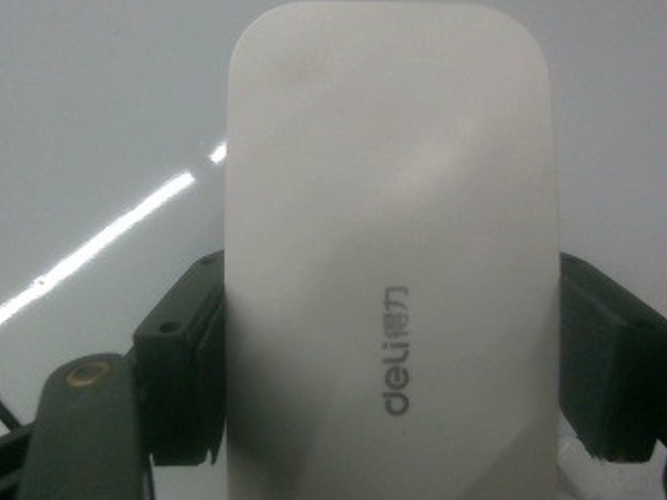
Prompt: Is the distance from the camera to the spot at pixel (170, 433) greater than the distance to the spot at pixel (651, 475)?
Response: no

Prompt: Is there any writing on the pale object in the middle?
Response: Yes, there is grey lettering printed on it.

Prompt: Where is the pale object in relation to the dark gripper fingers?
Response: It is between the two dark gripper fingers.

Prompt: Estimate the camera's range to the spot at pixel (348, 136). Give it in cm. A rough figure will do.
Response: 8 centimetres

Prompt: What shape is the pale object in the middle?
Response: A rectangle with rounded corners

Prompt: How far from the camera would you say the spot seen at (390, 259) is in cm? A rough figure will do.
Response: 8 centimetres

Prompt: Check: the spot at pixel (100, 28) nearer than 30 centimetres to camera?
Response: yes

